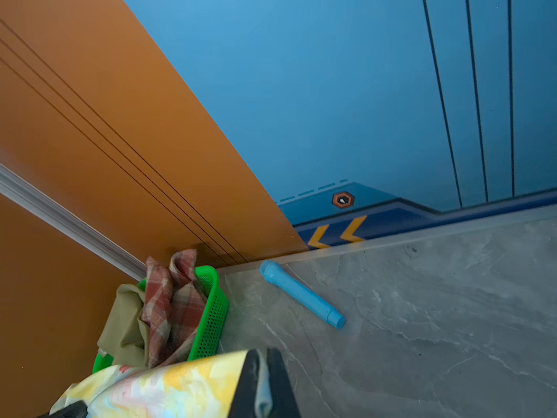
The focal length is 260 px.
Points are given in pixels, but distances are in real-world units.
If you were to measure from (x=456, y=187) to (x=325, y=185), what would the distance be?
221 millimetres

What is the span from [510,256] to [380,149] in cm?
25.2

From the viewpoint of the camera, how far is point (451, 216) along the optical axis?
0.520 meters

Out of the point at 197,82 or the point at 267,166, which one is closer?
the point at 197,82

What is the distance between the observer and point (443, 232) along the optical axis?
1.668 feet

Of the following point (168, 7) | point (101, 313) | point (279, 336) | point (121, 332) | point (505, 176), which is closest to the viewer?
point (168, 7)

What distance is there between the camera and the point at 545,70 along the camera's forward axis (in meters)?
0.339

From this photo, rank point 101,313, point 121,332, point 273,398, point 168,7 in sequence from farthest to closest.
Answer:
point 101,313 > point 121,332 > point 168,7 > point 273,398

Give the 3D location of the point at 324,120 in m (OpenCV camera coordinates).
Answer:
(0.071, -0.131, 0.424)

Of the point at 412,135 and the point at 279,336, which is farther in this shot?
the point at 279,336

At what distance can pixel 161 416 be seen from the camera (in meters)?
0.187

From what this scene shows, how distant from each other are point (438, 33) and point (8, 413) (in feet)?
3.532

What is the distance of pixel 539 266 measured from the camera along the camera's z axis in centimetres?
40.6

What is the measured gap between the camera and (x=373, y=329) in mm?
463

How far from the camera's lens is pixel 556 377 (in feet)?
1.088

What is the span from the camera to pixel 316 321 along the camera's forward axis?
527mm

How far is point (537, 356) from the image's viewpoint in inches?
13.79

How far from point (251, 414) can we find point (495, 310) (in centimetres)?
46.9

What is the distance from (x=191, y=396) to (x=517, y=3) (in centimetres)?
46.4

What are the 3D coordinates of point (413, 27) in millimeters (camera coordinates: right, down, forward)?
(159, -201, 325)

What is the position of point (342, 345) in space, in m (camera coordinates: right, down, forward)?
(0.111, 0.226, 0.473)

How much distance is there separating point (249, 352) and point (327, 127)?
390 millimetres

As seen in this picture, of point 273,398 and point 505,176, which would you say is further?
point 505,176
